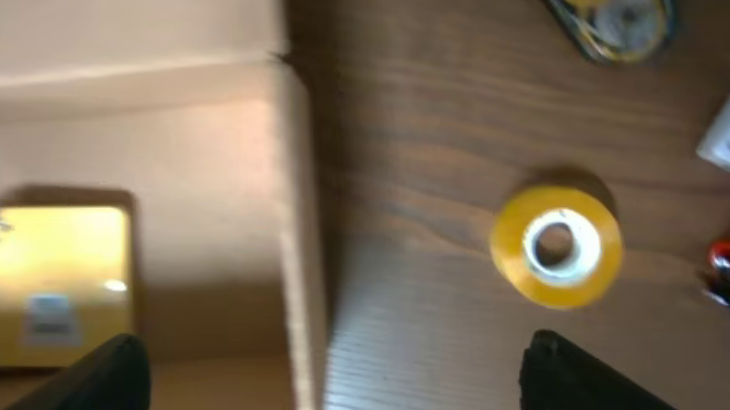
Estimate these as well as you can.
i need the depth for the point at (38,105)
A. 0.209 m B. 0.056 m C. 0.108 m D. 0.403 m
A
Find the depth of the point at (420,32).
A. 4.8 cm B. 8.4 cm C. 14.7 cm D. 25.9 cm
D
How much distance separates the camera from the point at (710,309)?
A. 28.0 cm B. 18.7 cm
A
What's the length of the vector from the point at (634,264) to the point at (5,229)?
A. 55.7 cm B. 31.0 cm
B
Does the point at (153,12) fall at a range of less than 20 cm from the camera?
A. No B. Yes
B
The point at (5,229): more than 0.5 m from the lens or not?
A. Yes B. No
B
